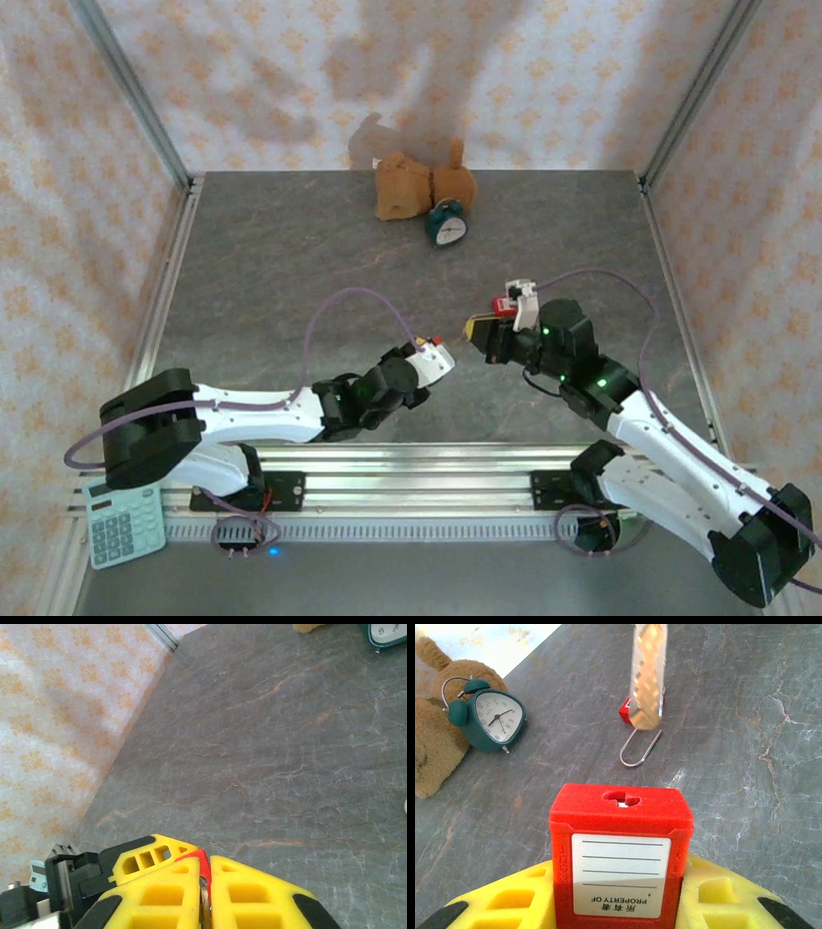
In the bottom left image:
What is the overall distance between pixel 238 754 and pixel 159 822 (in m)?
0.185

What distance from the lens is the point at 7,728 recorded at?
589mm

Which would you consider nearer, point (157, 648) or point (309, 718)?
point (309, 718)

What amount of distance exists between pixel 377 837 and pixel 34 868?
0.722m

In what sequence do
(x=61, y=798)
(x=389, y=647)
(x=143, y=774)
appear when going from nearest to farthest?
(x=389, y=647), (x=143, y=774), (x=61, y=798)

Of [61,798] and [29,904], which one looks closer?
[29,904]

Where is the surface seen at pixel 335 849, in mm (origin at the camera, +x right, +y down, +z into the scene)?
(130, 75, 247)

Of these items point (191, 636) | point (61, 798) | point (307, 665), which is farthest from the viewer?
point (191, 636)

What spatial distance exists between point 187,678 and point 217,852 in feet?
1.526

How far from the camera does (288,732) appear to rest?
35.1 cm

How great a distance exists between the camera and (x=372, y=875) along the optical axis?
219 millimetres

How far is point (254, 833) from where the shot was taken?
1.028 feet

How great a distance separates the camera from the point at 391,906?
203 mm

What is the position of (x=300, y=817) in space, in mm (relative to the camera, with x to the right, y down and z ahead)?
(109, 49, 284)

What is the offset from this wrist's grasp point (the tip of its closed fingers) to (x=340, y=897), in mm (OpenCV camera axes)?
(123, 78, 133)

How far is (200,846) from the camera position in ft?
1.181

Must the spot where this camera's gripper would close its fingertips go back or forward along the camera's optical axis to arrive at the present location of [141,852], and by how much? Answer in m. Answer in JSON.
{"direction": "forward", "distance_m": 0.080}

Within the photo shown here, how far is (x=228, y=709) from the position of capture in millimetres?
463

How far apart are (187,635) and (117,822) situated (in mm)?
609

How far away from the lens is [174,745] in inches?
20.84

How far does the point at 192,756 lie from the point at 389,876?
340 mm

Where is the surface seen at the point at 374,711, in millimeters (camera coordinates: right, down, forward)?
(195, -72, 285)

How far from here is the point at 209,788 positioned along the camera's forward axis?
0.402m

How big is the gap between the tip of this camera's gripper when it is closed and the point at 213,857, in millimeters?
10

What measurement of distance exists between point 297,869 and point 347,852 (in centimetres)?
5.2

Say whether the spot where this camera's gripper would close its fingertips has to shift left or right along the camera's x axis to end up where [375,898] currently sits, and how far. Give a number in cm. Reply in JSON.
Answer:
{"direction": "right", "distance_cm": 14.5}

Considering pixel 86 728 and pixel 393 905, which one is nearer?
pixel 393 905
